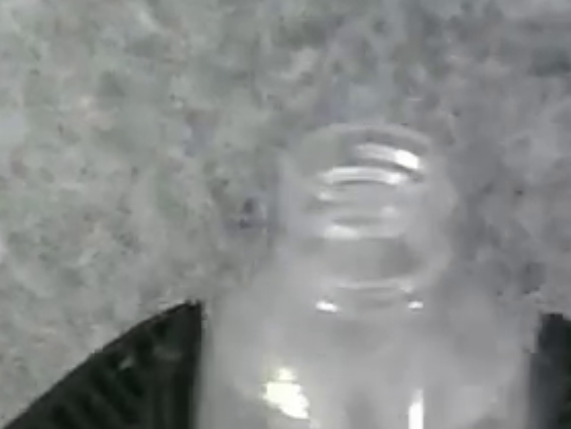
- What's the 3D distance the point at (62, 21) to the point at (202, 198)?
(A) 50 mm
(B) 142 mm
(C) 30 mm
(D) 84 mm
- (C) 30 mm
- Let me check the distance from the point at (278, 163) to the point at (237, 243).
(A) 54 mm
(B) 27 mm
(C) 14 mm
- (C) 14 mm
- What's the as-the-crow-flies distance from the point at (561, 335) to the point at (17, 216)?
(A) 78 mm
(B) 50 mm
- (A) 78 mm
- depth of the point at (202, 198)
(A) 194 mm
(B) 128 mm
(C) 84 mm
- (B) 128 mm
